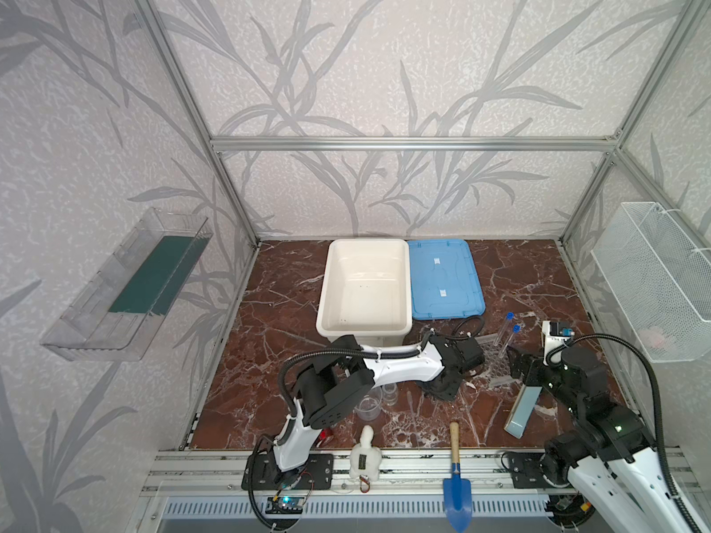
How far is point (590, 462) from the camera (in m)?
0.634
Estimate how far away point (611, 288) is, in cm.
84.5
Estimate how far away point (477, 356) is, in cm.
71.7
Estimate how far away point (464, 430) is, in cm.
81.4
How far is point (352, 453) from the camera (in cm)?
76.1
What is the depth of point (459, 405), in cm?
85.3
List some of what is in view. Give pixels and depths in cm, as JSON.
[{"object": "white plastic figurine", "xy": [365, 459], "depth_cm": 73.7}, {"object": "blue plastic bin lid", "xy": [453, 290], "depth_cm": 108.0}]
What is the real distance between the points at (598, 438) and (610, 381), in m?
0.474
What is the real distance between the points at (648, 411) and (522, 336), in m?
0.368
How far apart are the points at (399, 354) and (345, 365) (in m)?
0.092
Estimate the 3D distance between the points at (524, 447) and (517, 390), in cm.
13.9
